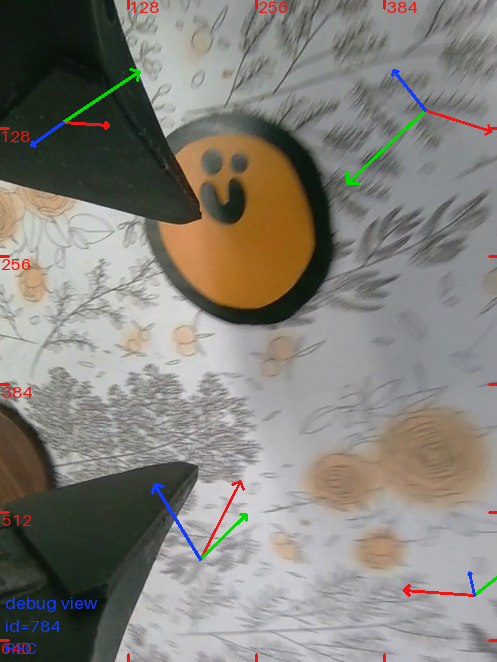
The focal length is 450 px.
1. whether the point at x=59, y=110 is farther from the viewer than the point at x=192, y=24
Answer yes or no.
no
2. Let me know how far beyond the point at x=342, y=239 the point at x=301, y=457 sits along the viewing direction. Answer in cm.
3 cm
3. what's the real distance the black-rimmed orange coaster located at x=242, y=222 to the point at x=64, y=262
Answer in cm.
10 cm
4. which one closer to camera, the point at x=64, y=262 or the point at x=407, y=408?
the point at x=407, y=408
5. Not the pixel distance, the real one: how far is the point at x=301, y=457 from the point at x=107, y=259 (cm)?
13 cm
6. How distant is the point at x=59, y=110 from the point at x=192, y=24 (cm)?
13 cm
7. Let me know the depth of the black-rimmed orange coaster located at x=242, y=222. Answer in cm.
19 cm
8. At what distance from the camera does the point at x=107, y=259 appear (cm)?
22 cm
